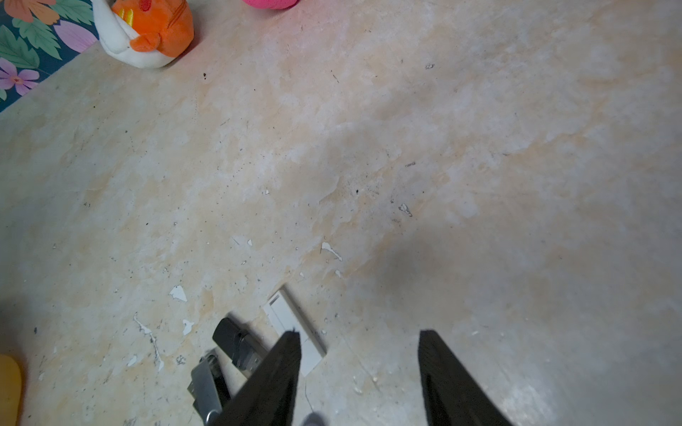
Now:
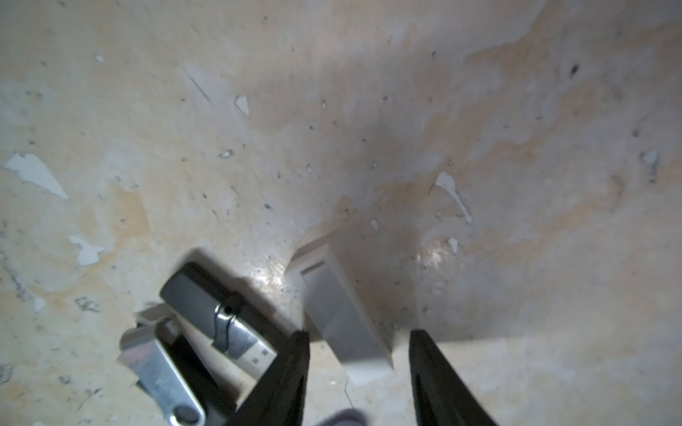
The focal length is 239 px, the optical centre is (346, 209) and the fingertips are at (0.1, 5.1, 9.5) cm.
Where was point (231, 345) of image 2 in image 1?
[240, 359]
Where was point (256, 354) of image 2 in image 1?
[252, 363]
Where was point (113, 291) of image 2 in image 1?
[193, 347]
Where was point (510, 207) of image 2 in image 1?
[356, 247]
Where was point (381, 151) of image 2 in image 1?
[298, 242]
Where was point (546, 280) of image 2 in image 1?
[390, 278]
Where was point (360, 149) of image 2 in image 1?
[290, 244]
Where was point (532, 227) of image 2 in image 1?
[369, 253]
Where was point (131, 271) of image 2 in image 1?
[203, 332]
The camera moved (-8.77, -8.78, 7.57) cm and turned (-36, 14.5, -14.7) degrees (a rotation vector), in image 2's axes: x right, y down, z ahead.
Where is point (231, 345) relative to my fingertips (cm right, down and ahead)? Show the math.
Match in image 1: (240, 359)
Lens distortion: small
Without the rotation = (240, 359) rotated by (36, -14.5, 14.7) degrees = (160, 164)
Parallax in y = 164 - 345 = -181 px
Pixels from centre = 164 - 209 = -45 px
Depth = (focal length × move down - pixels from centre × move ahead) / parallax = (239 × (-8.78) - (-45) × 7.57) / (-181) = (-2098.42 - (-340.65)) / (-181) = -1757.77 / (-181) = 9.7 cm
Right of the camera ≈ -4.7 cm
Down from the camera ≈ 5.2 cm
Offset = (right, down, depth) - fingertips = (-4.7, 5.2, 9.7) - (0.1, 5.1, 9.5) = (-4.8, 0.1, 0.2) cm
Between the fingers? maybe
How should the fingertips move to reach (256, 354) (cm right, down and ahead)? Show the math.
Match in image 1: (252, 363)
Lens distortion: small
Without the rotation = (252, 363) rotated by (36, -14.5, 14.7) degrees = (175, 170)
Parallax in y = 170 - 354 = -184 px
Pixels from centre = 170 - 209 = -39 px
Depth = (focal length × move down - pixels from centre × move ahead) / parallax = (239 × (-8.78) - (-39) × 7.57) / (-184) = (-2098.42 - (-295.23)) / (-184) = -1803.19 / (-184) = 9.8 cm
Right of the camera ≈ -3.7 cm
Down from the camera ≈ 5.6 cm
Offset = (right, down, depth) - fingertips = (-3.7, 5.6, 9.8) - (0.1, 5.1, 9.5) = (-3.8, 0.5, 0.3) cm
Between the fingers? maybe
